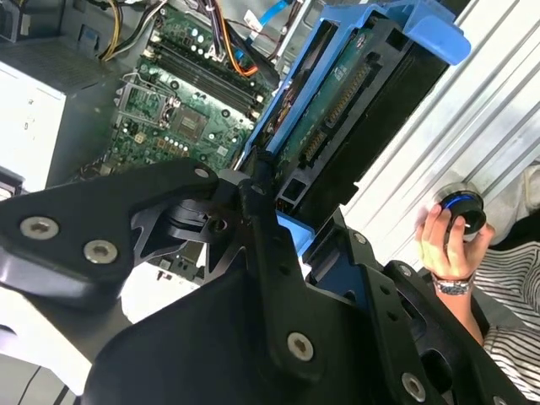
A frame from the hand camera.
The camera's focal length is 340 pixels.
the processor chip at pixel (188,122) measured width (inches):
1.7
